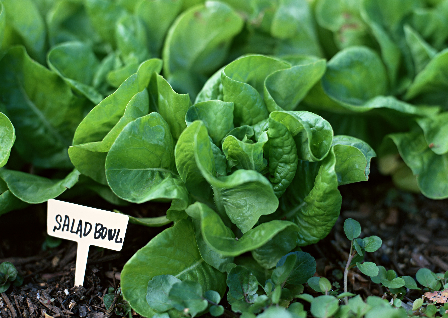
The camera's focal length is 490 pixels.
(1) Find the depth of the green lettuce leaf at <110, 122>.
Solution: Depth: 52.9 centimetres.
(2) which one is more distant the point at <69, 109> or the round green seedling leaf at <241, 282>
Solution: The point at <69, 109> lies farther out.
(3) Taking the point at <158, 154> as the closer one, how much farther is the point at <328, 244>?
Solution: Depth difference is 9.7 centimetres.
(4) I want to know how far the plant label stake at <85, 229> is from the camera.
Solution: Depth: 51.6 centimetres.
(5) distance camera the point at <109, 113>
Solution: Looks like 51.4 centimetres.
(6) The round green seedling leaf at <241, 282> is how far from the green lettuce leaf at <110, 122>?
Solution: The distance is about 21.9 centimetres.
(7) How far off is the plant label stake at <85, 229> from the point at <328, 244>?
Solution: Straight line: 28.3 centimetres.
